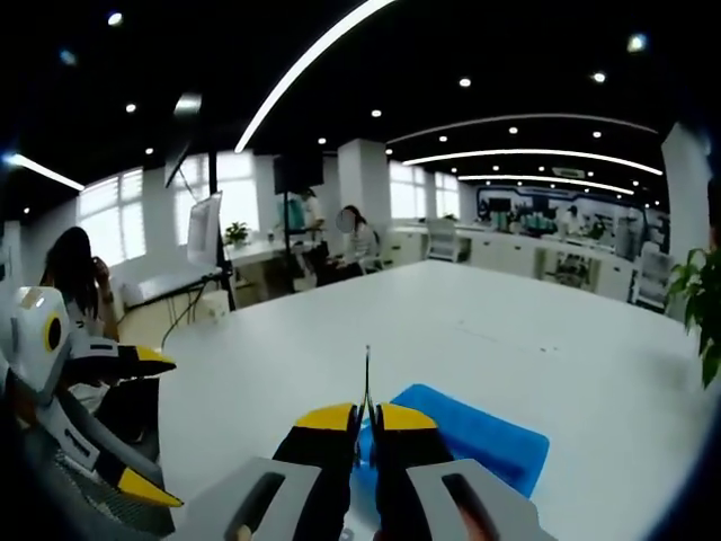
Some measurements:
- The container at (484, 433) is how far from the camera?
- Around 0.184 m.
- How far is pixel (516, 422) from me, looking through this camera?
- Around 0.217 m.
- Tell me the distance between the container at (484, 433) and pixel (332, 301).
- Around 0.534 m.
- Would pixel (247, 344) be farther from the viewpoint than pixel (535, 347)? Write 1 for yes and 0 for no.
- 1
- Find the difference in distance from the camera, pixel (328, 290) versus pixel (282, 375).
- Around 0.416 m.
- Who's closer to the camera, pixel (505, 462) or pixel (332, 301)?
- Pixel (505, 462).
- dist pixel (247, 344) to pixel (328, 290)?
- Around 0.363 m.
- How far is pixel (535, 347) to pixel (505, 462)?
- Around 0.279 m.
